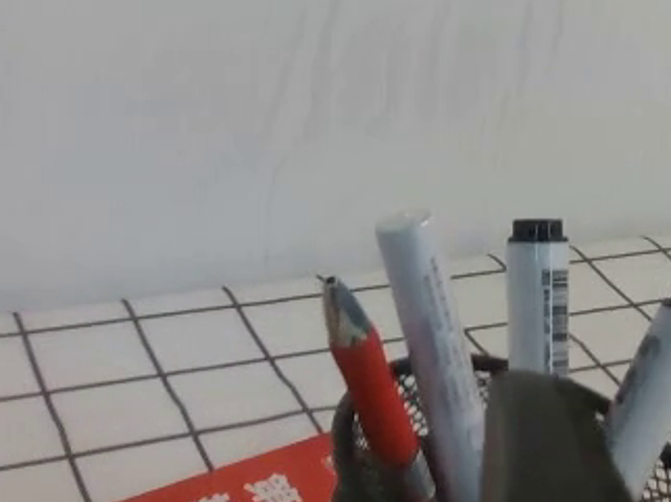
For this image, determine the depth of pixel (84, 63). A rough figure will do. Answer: Estimated at 48 centimeters.
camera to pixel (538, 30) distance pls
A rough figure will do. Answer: Somewhere near 56 centimeters.
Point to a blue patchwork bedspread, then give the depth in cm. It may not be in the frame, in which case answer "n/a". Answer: n/a
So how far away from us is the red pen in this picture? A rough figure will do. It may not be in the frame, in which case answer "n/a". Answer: Around 27 centimeters.
